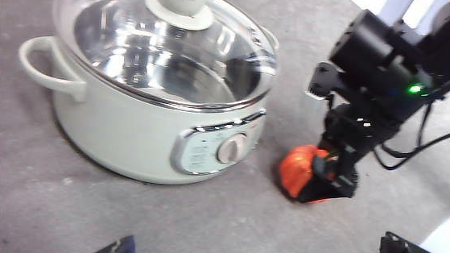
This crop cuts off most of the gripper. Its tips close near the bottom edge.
Q1. Which direction and how far sideways to align the fingertips with the pot at column 161, row 79?
(A) 13.7 centimetres to the left (B) 13.7 centimetres to the right
A1. A

Q2. By how much, and which way, is the lid at column 152, row 59 off to the side of the gripper?
(A) 14.2 centimetres to the left (B) 14.2 centimetres to the right
A2. A

Q3. gripper pushed 70 centimetres where it points... still short of the pot at column 161, row 79?
(A) Yes (B) No
A3. B

